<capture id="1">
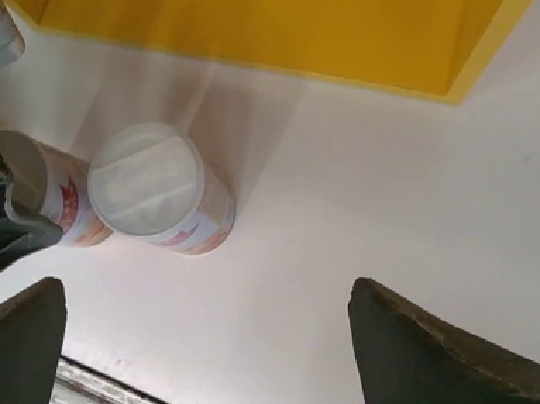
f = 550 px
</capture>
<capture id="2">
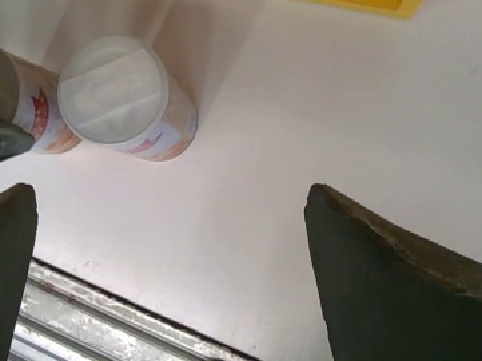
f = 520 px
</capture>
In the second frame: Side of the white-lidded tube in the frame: left.
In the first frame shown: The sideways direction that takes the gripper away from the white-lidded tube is right.
